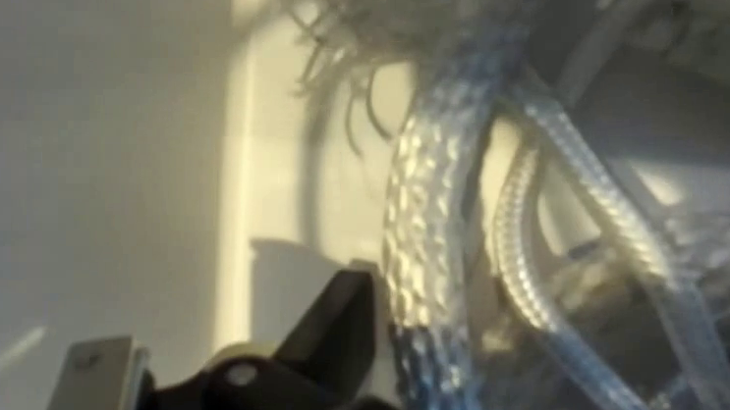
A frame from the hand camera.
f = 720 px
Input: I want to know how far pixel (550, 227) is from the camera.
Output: From the lens, pixel (550, 227) is about 5.7 inches away.
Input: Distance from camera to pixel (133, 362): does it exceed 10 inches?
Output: No.
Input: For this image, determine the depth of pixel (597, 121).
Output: The camera is separated from pixel (597, 121) by 5.7 inches.
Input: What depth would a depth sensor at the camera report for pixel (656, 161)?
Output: Seen from the camera, pixel (656, 161) lies at a depth of 5.5 inches.
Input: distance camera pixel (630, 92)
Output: From the look of it, pixel (630, 92) is 5.6 inches from the camera.
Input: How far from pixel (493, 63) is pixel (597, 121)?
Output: Measured point to point, pixel (597, 121) and pixel (493, 63) are 1.1 inches apart.
